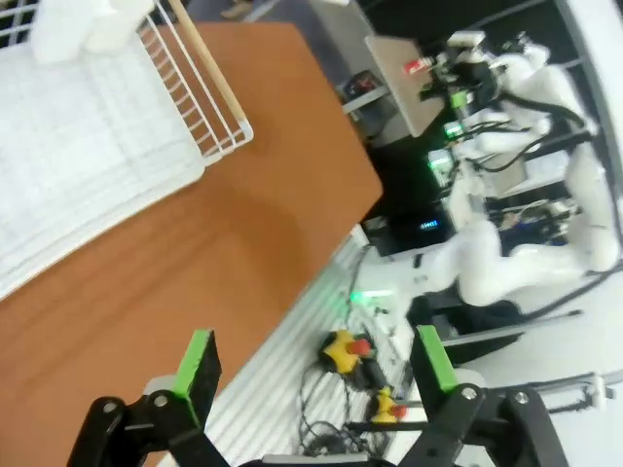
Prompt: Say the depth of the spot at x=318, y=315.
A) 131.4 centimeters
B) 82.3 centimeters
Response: B) 82.3 centimeters

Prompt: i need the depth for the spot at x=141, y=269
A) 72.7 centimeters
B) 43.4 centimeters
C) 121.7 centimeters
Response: B) 43.4 centimeters

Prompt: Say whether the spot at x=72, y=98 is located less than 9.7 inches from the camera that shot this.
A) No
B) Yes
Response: A) No

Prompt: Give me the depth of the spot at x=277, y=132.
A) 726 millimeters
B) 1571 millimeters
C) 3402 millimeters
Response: A) 726 millimeters

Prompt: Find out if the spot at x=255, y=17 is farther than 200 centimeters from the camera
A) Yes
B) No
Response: B) No

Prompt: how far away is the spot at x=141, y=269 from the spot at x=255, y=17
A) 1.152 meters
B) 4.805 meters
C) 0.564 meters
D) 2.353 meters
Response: A) 1.152 meters

